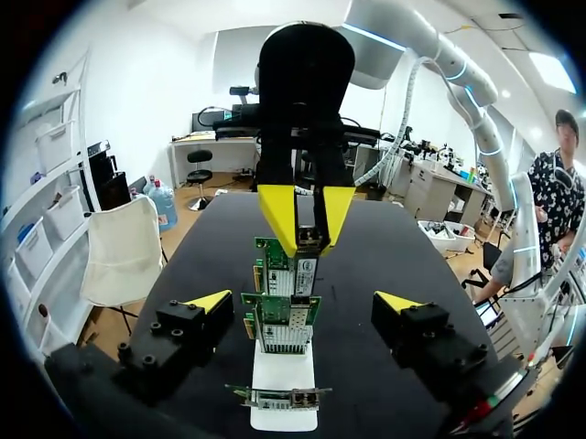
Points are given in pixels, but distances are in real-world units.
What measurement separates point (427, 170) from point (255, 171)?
241.3cm

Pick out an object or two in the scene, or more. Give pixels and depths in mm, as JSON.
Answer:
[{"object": "small silver rectangular optical module", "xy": [311, 240], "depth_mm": 124}]

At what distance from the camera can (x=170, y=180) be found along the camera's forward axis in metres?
2.286

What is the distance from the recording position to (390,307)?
82 millimetres

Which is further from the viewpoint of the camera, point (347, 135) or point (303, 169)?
point (303, 169)

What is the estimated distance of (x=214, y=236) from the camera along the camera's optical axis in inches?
17.25

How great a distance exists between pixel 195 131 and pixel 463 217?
4.103m

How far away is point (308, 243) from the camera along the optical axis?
4.78 inches

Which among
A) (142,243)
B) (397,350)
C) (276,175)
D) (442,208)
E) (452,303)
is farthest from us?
(442,208)

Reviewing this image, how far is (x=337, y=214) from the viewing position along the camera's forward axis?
131mm

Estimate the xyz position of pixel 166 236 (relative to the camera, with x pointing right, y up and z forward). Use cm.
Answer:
(-131.6, -12.2, 153.0)

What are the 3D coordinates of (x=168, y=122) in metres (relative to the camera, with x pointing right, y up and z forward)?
(-1.836, 1.405, 1.910)

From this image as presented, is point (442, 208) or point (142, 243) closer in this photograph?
point (142, 243)

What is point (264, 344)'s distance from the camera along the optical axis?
184 mm

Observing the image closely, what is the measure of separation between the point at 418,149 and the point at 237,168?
8.599ft

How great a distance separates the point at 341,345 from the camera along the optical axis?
0.244 m

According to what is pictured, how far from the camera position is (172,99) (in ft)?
5.897

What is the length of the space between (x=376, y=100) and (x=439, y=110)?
116.7cm
